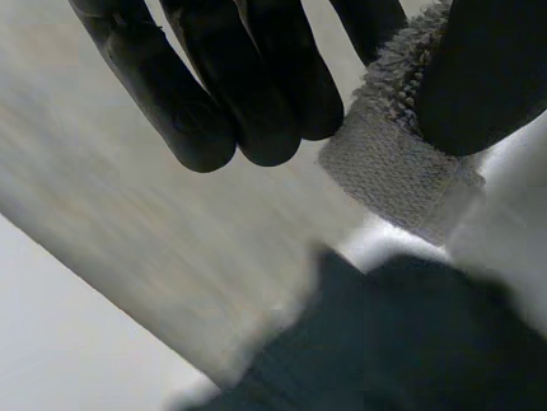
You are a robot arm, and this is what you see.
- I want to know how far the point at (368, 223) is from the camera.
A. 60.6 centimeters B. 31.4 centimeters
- A
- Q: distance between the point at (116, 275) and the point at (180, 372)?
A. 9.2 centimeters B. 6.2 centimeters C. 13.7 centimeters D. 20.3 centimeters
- C
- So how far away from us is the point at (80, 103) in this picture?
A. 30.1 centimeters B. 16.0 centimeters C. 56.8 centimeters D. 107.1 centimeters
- C
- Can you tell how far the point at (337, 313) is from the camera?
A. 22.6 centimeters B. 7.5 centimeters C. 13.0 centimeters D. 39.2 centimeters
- D
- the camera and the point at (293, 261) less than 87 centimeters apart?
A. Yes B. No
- A
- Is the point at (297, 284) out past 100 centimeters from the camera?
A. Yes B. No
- B
